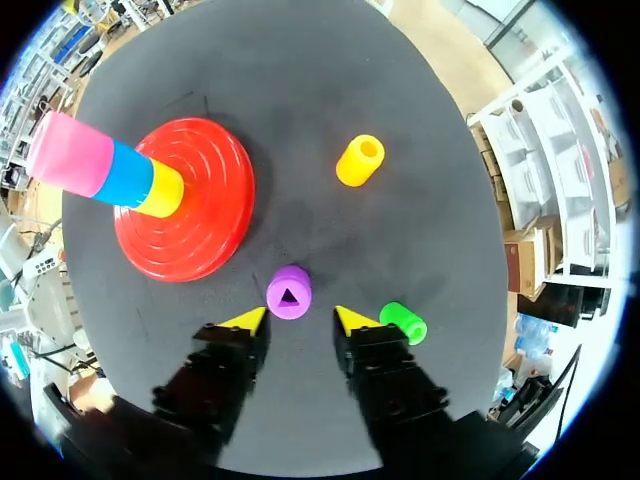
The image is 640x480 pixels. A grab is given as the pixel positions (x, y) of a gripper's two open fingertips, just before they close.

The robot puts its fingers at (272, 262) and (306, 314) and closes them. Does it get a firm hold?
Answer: Yes

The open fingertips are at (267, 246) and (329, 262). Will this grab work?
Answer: No

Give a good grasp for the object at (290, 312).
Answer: [[259, 280], [321, 295]]

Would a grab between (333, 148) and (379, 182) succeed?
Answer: Yes

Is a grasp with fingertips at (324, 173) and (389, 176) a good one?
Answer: Yes

